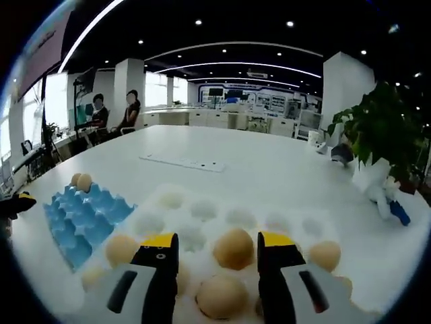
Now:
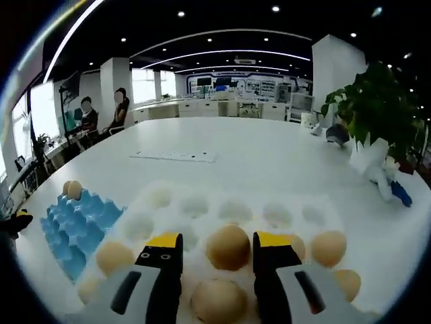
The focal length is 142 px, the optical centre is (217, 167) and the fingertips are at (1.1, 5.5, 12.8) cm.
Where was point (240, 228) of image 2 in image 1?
[245, 231]
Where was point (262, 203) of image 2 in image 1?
[266, 213]
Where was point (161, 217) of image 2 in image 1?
[172, 217]
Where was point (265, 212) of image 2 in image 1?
[268, 221]
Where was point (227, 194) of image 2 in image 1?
[234, 202]
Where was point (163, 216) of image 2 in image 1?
[173, 217]
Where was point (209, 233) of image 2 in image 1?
[216, 235]
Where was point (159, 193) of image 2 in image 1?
[170, 196]
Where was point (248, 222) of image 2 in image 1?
[253, 228]
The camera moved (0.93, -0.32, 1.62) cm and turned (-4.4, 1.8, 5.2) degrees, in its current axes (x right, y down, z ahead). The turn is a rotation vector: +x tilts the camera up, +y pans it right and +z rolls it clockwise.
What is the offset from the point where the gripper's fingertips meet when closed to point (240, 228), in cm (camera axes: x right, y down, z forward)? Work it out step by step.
In image 1: (245, 231)
Lens distortion: too large to triangulate
Estimated depth ≈ 12.0 cm
Right of the camera ≈ 2.0 cm
Down from the camera ≈ 5.5 cm
Offset = (right, down, depth) - fingertips = (2.0, 5.5, 12.0) - (1.1, 5.5, 12.8) = (0.9, 0.0, -0.8) cm
Between the fingers? yes
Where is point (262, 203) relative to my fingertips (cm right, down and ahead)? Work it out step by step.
In image 1: (266, 213)
Lens distortion: small
Corrected for the turn = (266, 213) rotated by (4.4, -1.8, -5.2) degrees = (263, 197)
Disparity in y = 197 - 203 = -6 px, too small to triangulate
Estimated depth ≈ 17.5 cm
Right of the camera ≈ 5.9 cm
Down from the camera ≈ 4.7 cm
Offset = (right, down, depth) - fingertips = (5.9, 4.7, 17.5) - (1.1, 5.5, 12.8) = (4.8, -0.8, 4.7) cm
Between the fingers? no
